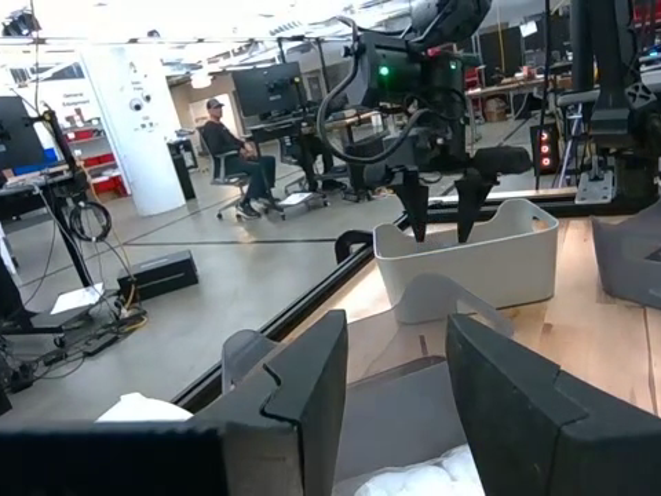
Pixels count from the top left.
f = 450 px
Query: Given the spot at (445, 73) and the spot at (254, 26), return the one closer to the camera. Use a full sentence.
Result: Comparing the spot at (445, 73) and the spot at (254, 26), the smaller distance from the camera belongs to the spot at (445, 73).
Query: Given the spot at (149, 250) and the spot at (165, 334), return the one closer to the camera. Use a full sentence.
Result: Comparing the spot at (149, 250) and the spot at (165, 334), the smaller distance from the camera belongs to the spot at (165, 334).
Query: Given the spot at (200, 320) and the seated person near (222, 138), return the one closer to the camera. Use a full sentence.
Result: Comparing the spot at (200, 320) and the seated person near (222, 138), the smaller distance from the camera belongs to the spot at (200, 320).
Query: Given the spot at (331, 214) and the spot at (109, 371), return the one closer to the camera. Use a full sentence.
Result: Comparing the spot at (331, 214) and the spot at (109, 371), the smaller distance from the camera belongs to the spot at (109, 371).
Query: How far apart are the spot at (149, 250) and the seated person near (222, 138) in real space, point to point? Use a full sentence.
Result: The seated person near (222, 138) lies at a distance from the spot at (149, 250) of about 1.2 m.
